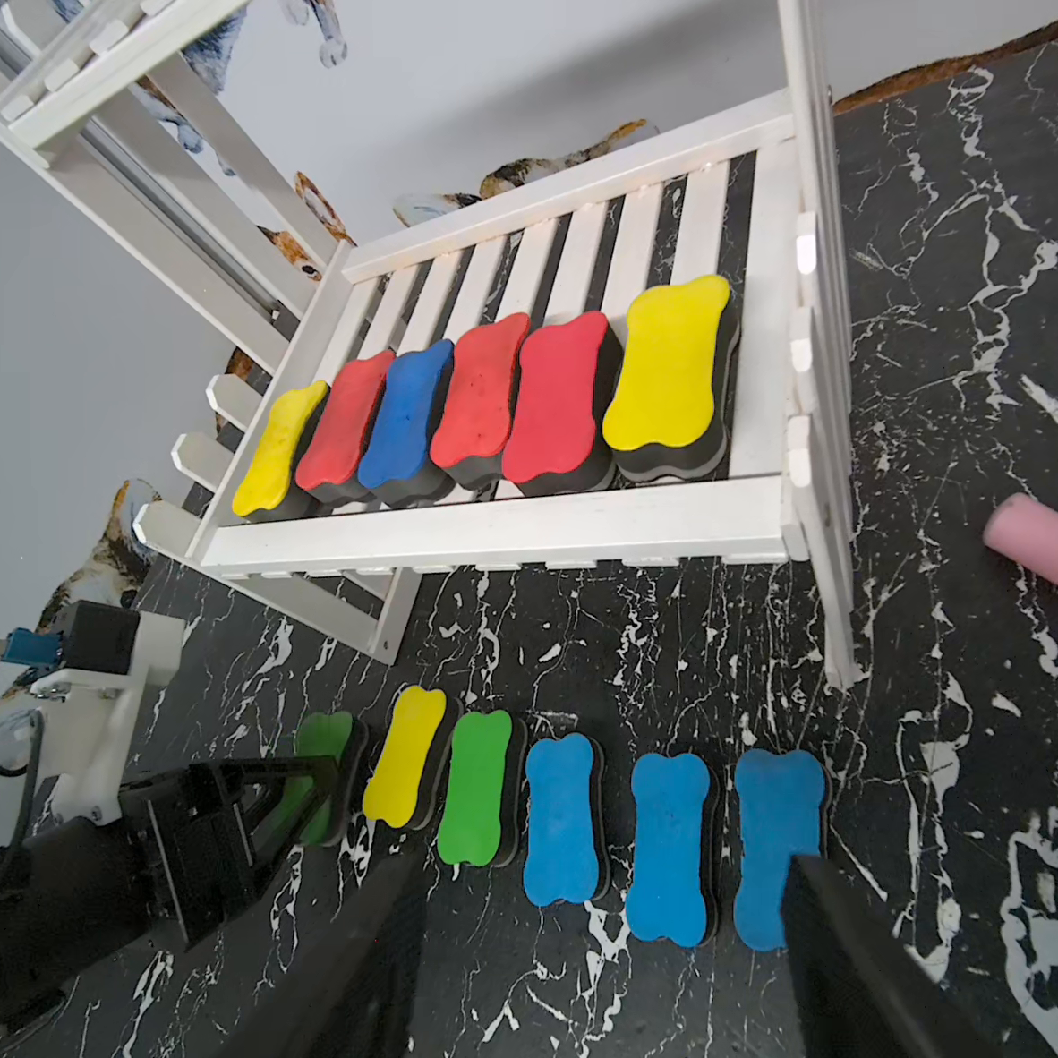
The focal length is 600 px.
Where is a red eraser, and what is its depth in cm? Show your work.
Pixel: (347, 419)
Edges: (327, 503), (355, 360)
Span in the image = √((355 − 327)² + (503 − 360)²) = 146 px
Real span ≈ 7.2 cm
Depth = focal length × real span / span in the image = 600 × 7.2 / 146 = 29.6 cm
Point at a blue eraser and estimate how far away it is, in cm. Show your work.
Pixel: (783, 785)
Edges: (743, 850), (819, 850)
Span in the image = 819 − 743 = 76 px
Real span ≈ 3.0 cm
Depth = focal length × real span / span in the image = 600 × 3.0 / 76 = 23.7 cm
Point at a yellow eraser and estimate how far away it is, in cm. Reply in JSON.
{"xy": [407, 773], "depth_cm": 34.1}
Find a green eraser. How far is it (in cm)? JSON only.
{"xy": [479, 840], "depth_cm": 30.5}
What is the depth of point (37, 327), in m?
0.601
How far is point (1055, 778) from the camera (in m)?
0.235
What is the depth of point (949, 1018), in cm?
6.4
